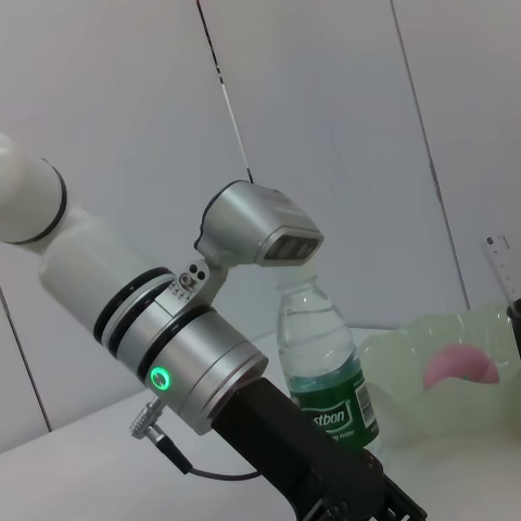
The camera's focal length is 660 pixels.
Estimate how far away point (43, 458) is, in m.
0.784
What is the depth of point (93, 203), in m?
0.938
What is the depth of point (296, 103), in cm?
92.6
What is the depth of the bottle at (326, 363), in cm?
49.3
